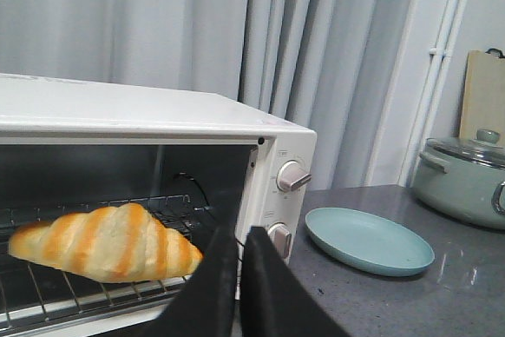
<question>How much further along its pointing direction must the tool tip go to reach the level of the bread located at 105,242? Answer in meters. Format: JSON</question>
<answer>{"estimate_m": 0.191}</answer>
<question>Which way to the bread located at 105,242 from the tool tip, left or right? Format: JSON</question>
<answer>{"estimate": "left"}</answer>
